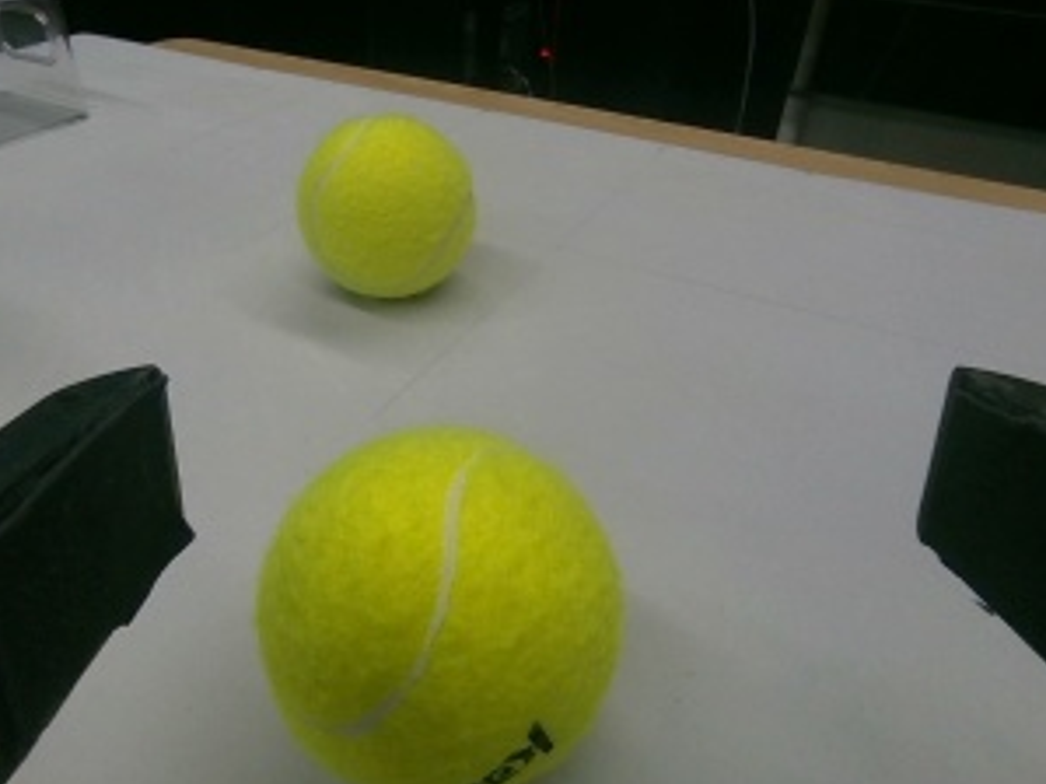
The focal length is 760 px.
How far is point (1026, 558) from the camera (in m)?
0.076
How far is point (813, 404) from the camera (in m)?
0.245
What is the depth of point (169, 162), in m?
0.405
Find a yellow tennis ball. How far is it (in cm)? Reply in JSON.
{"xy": [442, 607], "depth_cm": 11.1}
